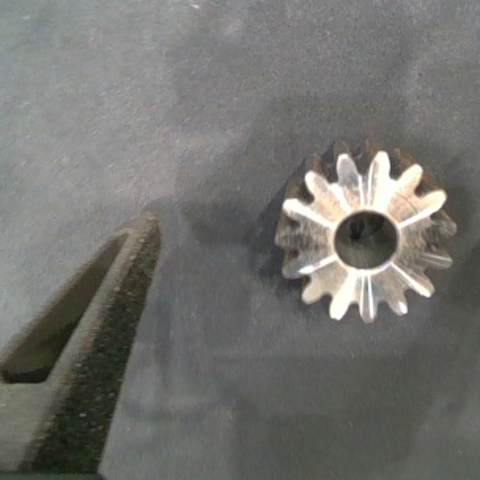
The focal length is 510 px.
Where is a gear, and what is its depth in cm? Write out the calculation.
Position in the image: (367, 225)
Endpoints: (309, 303), (421, 167)
Apparent span = √((421 - 309)² + (303 - 167)²) = 176 px
True span ≈ 4.1 cm
Depth = focal length · true span / apparent span = 510 · 4.1 / 176 = 11.9 cm
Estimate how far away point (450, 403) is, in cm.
16.6
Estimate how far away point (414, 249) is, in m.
0.121
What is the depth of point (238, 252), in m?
0.149
